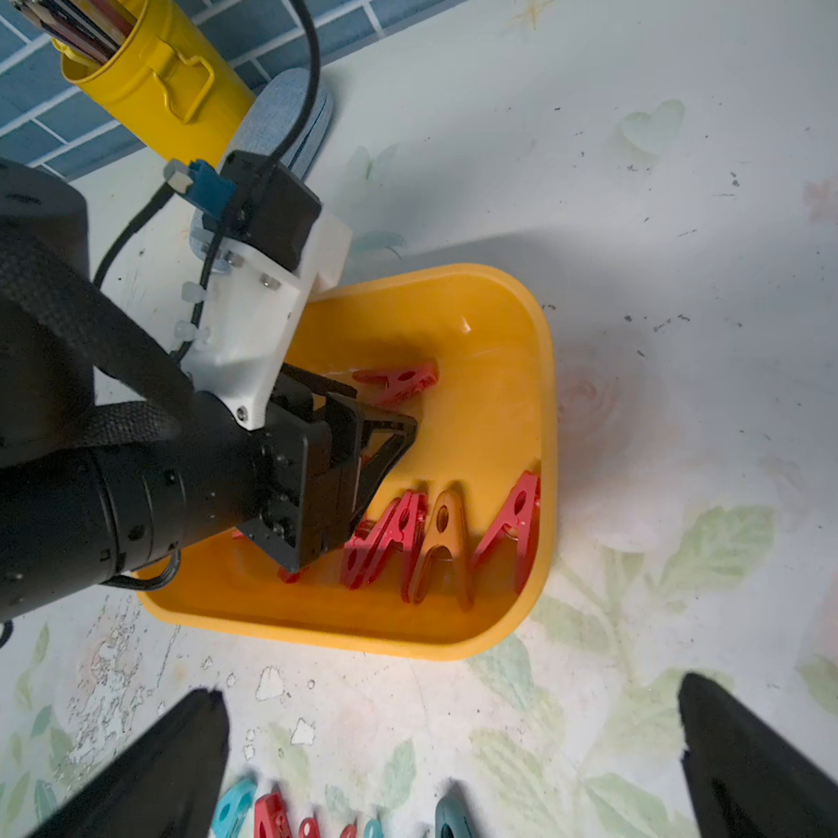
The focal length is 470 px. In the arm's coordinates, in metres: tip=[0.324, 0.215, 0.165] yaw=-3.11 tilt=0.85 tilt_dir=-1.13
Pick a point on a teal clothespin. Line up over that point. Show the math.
Teal clothespin: pixel (234, 804)
Where the gripper would land: (570, 636)
Offset right in the picture ~ -0.194 m
Offset up in the picture ~ -0.091 m
Picture right, in the arm's axes = (cos(yaw), sin(yaw)) = (cos(-3.11), sin(-3.11)) = (-1.000, -0.032)
Picture up, in the arm's axes = (-sin(yaw), cos(yaw)) = (0.032, -1.000)
Move = offset right * picture right + offset up * picture up = -0.194 * (-1.000, -0.032) + (-0.091) * (0.032, -1.000) = (0.191, 0.097) m
Target = tip + move = (0.324, 0.215) + (0.191, 0.097) = (0.515, 0.312) m
Length of the move = sqrt(0.191**2 + 0.097**2) = 0.214 m
Lined up already (within 0.02 m)? 0.214 >= 0.02, so no
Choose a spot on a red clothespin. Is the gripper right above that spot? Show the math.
Red clothespin: pixel (514, 525)
Where the gripper would land: (570, 636)
Offset right in the picture ~ -0.022 m
Offset up in the picture ~ 0.050 m
Picture right, in the arm's axes = (cos(yaw), sin(yaw)) = (cos(-3.11), sin(-3.11)) = (-1.000, -0.032)
Picture up, in the arm's axes = (-sin(yaw), cos(yaw)) = (0.032, -1.000)
Move = offset right * picture right + offset up * picture up = -0.022 * (-1.000, -0.032) + 0.050 * (0.032, -1.000) = (0.024, -0.049) m
Target = tip + move = (0.324, 0.215) + (0.024, -0.049) = (0.348, 0.166) m
Length of the move = sqrt(0.024**2 + (-0.049)**2) = 0.055 m
Lined up (within 0.02 m)? 0.055 >= 0.02, so no
